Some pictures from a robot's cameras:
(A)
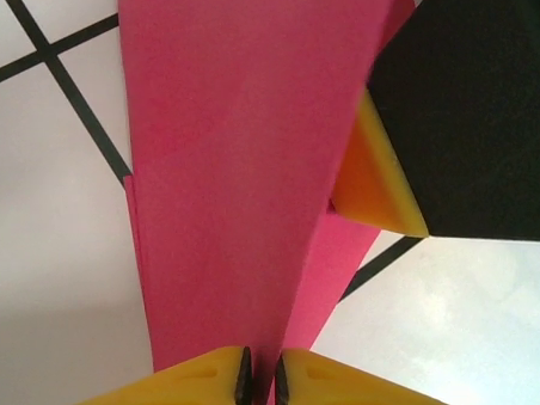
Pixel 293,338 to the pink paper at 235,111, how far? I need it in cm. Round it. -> About 6 cm.
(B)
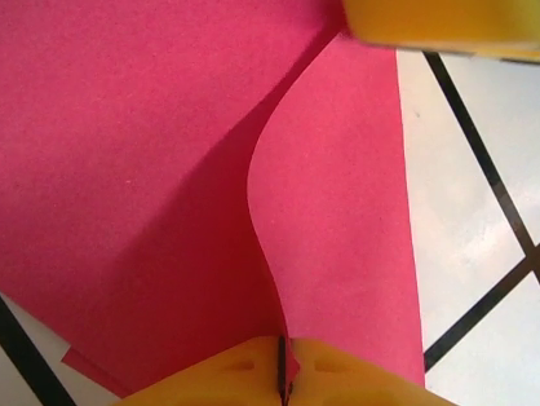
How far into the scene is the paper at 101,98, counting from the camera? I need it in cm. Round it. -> About 9 cm.
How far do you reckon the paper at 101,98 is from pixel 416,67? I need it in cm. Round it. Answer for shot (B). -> About 7 cm.
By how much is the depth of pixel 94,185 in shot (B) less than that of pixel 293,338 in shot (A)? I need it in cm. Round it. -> 4 cm.
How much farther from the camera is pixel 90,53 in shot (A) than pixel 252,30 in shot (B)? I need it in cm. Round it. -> 3 cm.
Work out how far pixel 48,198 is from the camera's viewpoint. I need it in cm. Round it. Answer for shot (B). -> About 8 cm.
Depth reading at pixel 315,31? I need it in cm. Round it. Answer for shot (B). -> About 10 cm.
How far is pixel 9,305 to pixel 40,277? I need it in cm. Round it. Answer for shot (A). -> About 1 cm.
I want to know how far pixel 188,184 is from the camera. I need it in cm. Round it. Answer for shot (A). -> About 13 cm.
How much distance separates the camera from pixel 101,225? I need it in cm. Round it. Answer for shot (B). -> About 9 cm.
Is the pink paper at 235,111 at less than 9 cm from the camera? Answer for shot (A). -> No.
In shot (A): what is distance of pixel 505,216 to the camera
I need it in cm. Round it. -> About 9 cm.
